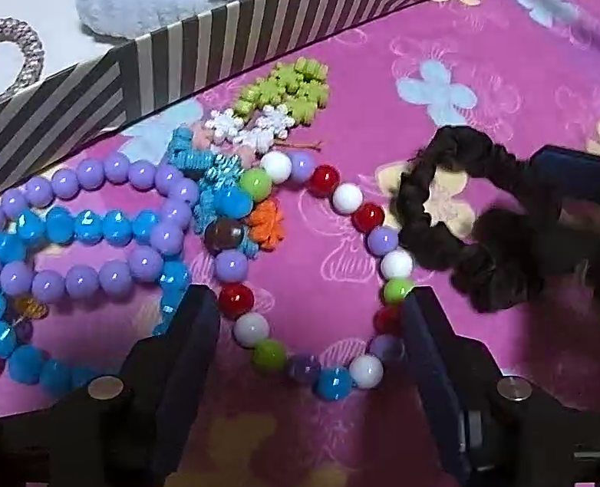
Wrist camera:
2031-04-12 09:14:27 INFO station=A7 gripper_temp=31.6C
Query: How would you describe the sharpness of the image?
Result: Somewhat soft and grainy.
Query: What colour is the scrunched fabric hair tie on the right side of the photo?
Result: The scrunched hair tie is dark brown or black.
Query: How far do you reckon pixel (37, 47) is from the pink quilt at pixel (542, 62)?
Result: approximately 248 mm
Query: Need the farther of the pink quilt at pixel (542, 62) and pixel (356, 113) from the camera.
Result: the pink quilt at pixel (542, 62)
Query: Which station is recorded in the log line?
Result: The log line records station A7.
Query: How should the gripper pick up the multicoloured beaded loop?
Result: Pinch the beads gently and lift slowly.
